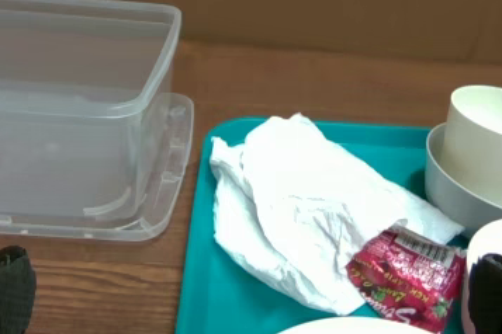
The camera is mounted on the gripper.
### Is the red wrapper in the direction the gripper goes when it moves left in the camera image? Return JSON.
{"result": "no"}

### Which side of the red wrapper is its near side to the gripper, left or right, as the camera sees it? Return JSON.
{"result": "left"}

